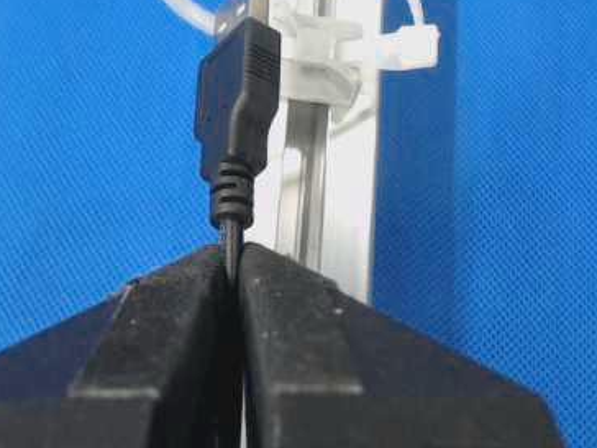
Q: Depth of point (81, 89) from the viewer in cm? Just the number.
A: 24
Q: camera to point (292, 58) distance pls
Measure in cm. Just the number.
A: 21
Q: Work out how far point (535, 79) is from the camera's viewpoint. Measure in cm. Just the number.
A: 25
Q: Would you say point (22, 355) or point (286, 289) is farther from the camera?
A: point (286, 289)
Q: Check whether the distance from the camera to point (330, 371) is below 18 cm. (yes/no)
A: yes
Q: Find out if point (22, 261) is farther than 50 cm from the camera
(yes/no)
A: no
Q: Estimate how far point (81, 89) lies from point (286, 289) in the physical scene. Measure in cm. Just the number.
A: 13
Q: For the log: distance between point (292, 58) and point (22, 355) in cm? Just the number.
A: 12
